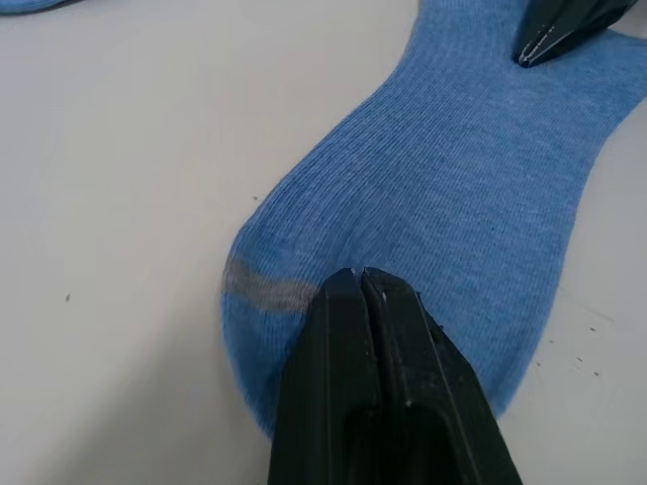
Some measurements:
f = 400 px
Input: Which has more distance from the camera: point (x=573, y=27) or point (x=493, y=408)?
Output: Point (x=573, y=27)
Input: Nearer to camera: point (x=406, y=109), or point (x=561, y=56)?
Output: Point (x=406, y=109)
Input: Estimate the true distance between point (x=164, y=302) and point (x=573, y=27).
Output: Approx. 0.176 m
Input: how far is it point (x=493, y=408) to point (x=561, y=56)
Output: Approx. 0.140 m
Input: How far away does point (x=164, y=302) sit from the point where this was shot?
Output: Approx. 0.098 m
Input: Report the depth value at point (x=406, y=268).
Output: Approx. 0.102 m
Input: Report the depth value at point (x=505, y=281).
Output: Approx. 0.101 m
